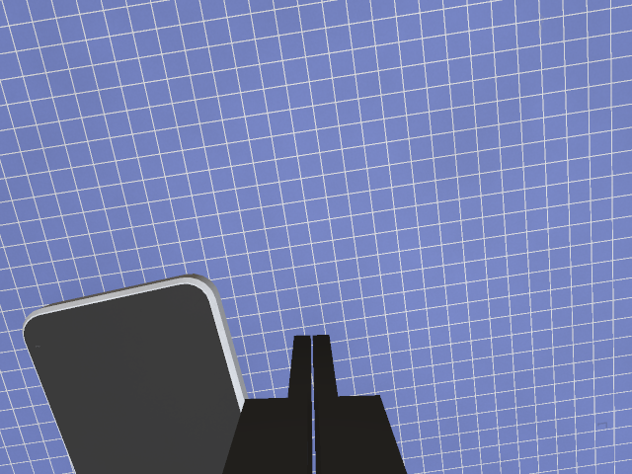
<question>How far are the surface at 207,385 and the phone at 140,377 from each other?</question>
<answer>2.5 centimeters</answer>
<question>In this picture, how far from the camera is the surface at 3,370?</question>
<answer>12.8 centimeters</answer>
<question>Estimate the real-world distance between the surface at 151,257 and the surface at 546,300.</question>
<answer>15.4 centimeters</answer>
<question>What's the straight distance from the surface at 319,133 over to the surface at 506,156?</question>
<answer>6.9 centimeters</answer>
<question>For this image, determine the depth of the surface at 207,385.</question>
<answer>12.1 centimeters</answer>
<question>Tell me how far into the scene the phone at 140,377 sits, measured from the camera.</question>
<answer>12.0 centimeters</answer>
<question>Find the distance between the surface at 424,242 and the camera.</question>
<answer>12.2 centimeters</answer>
